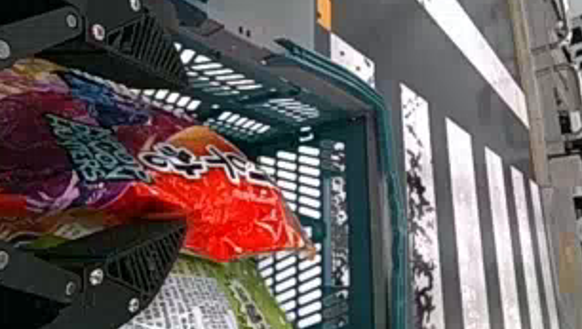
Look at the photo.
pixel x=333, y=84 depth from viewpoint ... 27.7 cm
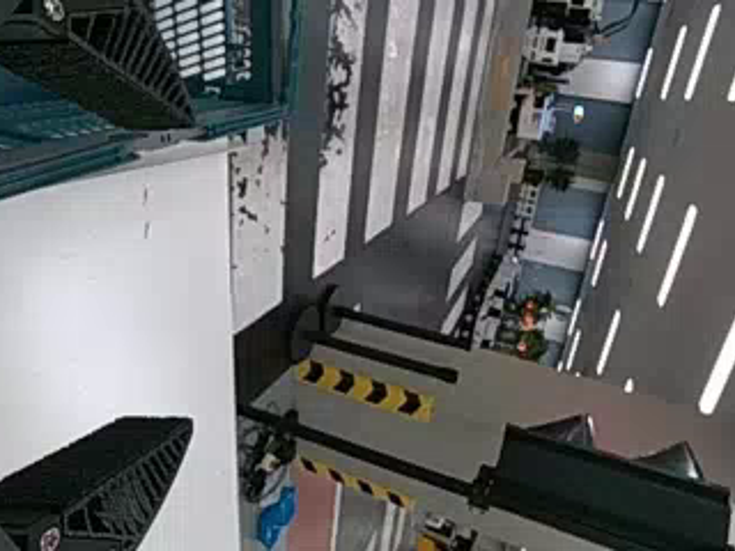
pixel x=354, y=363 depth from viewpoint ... 284.2 cm
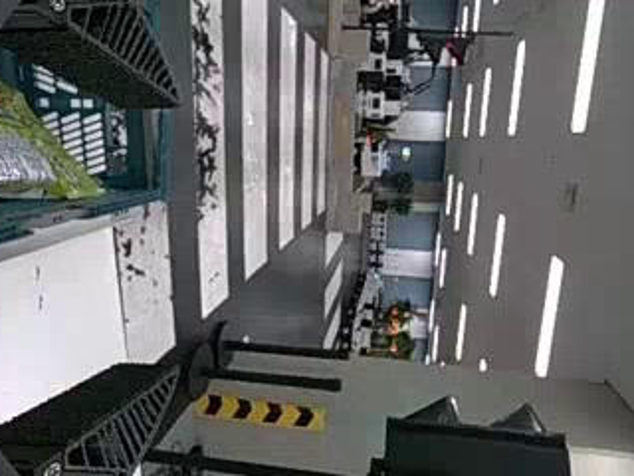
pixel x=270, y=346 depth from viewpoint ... 293.6 cm
